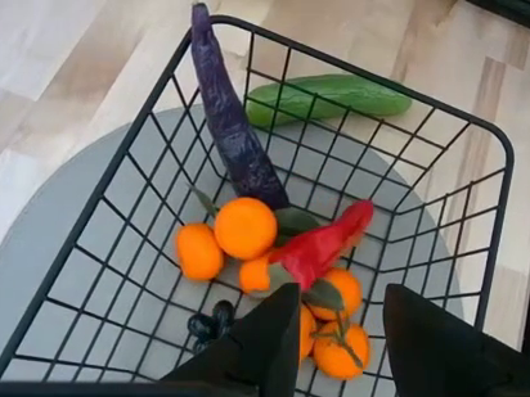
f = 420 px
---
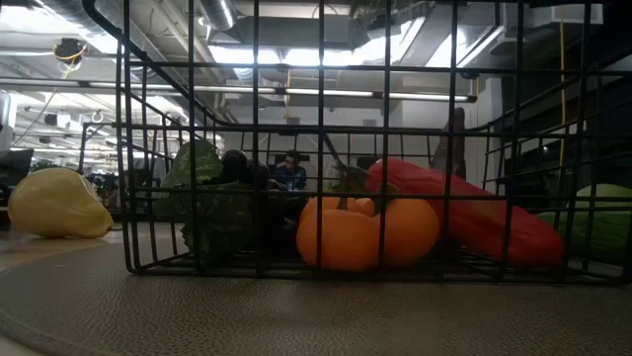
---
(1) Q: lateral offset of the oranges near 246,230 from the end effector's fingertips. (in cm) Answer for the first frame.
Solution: Left 5 cm
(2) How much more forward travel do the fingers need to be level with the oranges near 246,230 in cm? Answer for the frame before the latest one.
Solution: 19 cm
